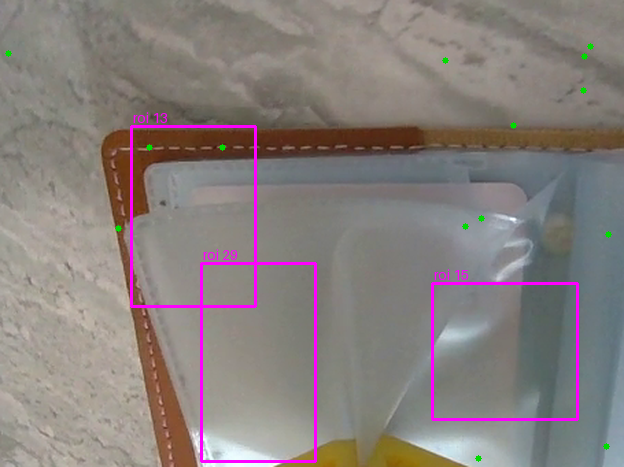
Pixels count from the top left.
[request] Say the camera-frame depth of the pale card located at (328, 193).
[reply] 85 millimetres.
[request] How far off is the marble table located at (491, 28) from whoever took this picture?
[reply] 77 millimetres.
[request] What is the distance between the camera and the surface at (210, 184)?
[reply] 94 millimetres.
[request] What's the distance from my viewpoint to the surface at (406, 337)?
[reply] 85 millimetres.
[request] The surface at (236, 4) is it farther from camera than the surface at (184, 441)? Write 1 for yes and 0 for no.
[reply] 0
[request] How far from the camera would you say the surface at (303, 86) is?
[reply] 91 millimetres.
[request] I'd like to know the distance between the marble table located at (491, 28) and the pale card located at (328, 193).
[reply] 34 millimetres.
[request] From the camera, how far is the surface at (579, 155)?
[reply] 76 millimetres.
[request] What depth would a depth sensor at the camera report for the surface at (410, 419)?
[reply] 89 millimetres.
